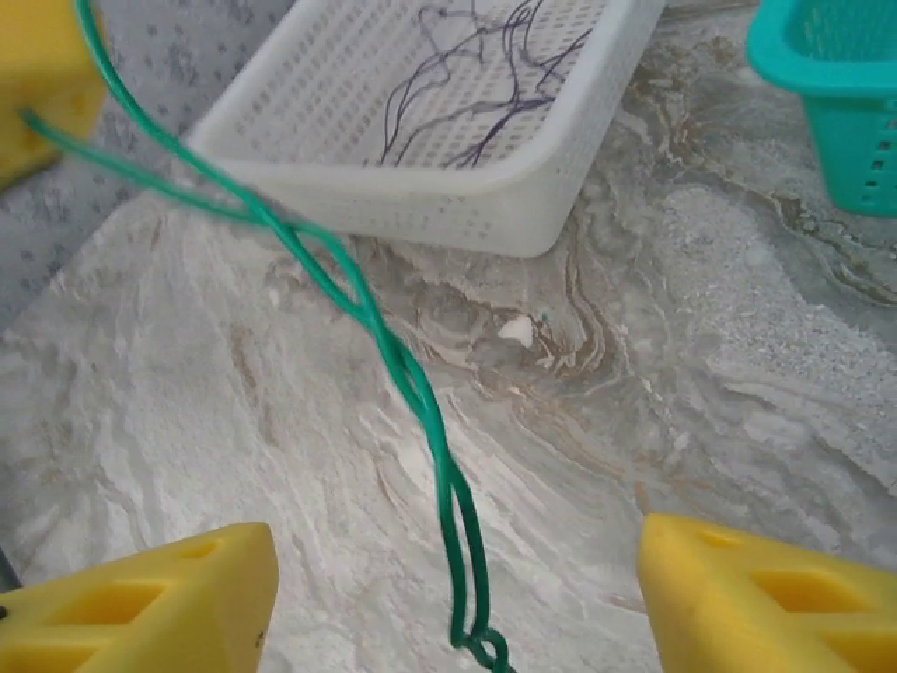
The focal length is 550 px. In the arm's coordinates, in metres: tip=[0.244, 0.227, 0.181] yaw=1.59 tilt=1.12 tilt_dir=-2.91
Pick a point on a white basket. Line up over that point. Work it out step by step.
White basket: pixel (295, 129)
Spot straight below the gripper: (619, 648)
Error right in the image ≈ -0.157 m
Error up in the image ≈ 0.334 m
Image right, in the arm's axes = (cos(yaw), sin(yaw)) = (cos(1.59), sin(1.59)) = (-0.019, 1.000)
Image up, in the arm's axes = (-sin(yaw), cos(yaw)) = (-1.000, -0.019)
Move = error right · image right + error up · image up = -0.157 · (-0.019, 1.000) + 0.334 · (-1.000, -0.019) = (-0.331, -0.163) m
New position = tip + move = (0.244, 0.227) + (-0.331, -0.163) = (-0.087, 0.064) m
Distance to move = √((-0.331)² + (-0.163)²) = 0.369 m
Lined up already (within 0.02 m)? 0.369 ≥ 0.02, so no
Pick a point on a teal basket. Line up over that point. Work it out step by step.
Teal basket: pixel (851, 31)
Spot straight below the gripper: (619, 648)
Error right in the image ≈ 0.163 m
Error up in the image ≈ 0.236 m
Image right, in the arm's axes = (cos(yaw), sin(yaw)) = (cos(1.59), sin(1.59)) = (-0.019, 1.000)
Image up, in the arm's axes = (-sin(yaw), cos(yaw)) = (-1.000, -0.019)
Move = error right · image right + error up · image up = 0.163 · (-0.019, 1.000) + 0.236 · (-1.000, -0.019) = (-0.239, 0.159) m
New position = tip + move = (0.244, 0.227) + (-0.239, 0.159) = (0.005, 0.386) m
Distance to move = √((-0.239)² + 0.159²) = 0.287 m
Lined up already (within 0.02 m)? 0.287 ≥ 0.02, so no
